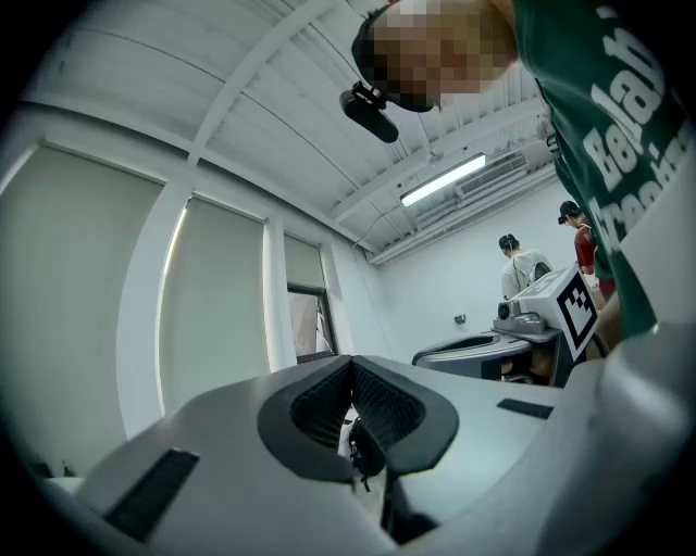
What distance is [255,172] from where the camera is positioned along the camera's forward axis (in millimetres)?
1115

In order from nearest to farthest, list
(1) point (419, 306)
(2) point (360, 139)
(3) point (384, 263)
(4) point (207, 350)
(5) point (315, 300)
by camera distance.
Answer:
(4) point (207, 350) → (2) point (360, 139) → (5) point (315, 300) → (1) point (419, 306) → (3) point (384, 263)

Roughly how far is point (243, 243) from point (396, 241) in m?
2.610

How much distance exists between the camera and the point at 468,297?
7.316 feet

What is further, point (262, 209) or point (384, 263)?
point (384, 263)

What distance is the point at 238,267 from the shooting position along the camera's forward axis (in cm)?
112.7

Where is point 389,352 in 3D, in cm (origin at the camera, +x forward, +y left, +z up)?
(220.5, -57.2, -106.3)

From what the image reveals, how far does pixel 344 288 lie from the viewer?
188.9 centimetres

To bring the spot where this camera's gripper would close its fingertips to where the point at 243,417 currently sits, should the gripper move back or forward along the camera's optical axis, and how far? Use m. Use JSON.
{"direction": "back", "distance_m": 0.057}

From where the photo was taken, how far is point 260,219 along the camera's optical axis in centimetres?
141.6

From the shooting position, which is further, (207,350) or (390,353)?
(390,353)

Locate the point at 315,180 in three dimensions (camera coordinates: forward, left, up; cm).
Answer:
(152.3, 34.8, 100.5)

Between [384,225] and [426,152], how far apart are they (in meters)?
1.376

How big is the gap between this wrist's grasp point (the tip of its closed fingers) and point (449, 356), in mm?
87

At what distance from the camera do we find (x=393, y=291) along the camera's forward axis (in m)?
2.902

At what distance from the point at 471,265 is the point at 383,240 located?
156.5 cm

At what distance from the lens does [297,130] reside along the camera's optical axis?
1.017 meters

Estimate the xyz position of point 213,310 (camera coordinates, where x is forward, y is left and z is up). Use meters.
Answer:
(0.877, 0.881, -0.205)

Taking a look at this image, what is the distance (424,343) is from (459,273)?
1276 millimetres

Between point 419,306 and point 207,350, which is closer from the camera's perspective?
point 207,350

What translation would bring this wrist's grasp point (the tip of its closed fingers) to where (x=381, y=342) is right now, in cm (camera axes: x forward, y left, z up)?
(199.5, -41.2, -81.2)

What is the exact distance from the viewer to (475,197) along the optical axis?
1.889m

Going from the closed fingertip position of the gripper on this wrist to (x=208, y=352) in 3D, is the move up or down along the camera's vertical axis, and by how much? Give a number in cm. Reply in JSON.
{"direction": "down", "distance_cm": 39.0}

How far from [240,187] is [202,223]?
1.482ft

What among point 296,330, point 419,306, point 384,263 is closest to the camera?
point 296,330

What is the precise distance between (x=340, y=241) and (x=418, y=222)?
4.270 ft

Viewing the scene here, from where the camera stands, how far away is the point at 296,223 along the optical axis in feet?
5.447
